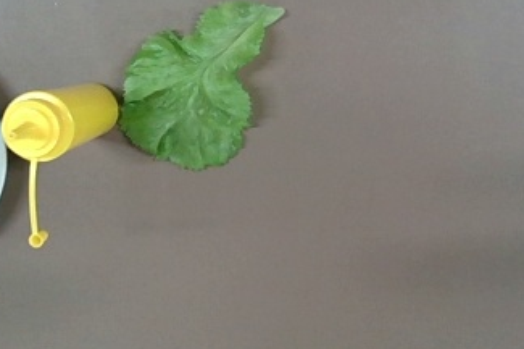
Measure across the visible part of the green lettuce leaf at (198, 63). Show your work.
True span ≈ 14.0 cm
Opposite edges: (169, 159), (217, 5)
Span in pixels = sqrt((217 - 169)^2 + (159 - 5)^2) = 161 px
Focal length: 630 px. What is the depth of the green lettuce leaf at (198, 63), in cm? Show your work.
Depth = focal length * true span / span in pixels = 630 * 14.0 / 161 = 54.8 cm
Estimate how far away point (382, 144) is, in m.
0.56
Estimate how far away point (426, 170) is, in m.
0.57
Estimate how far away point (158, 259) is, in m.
0.58
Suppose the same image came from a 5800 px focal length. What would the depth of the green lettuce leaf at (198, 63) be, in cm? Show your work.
Depth = focal length * true span / span in pixels = 5800 * 14.0 / 161 = 504.3 cm
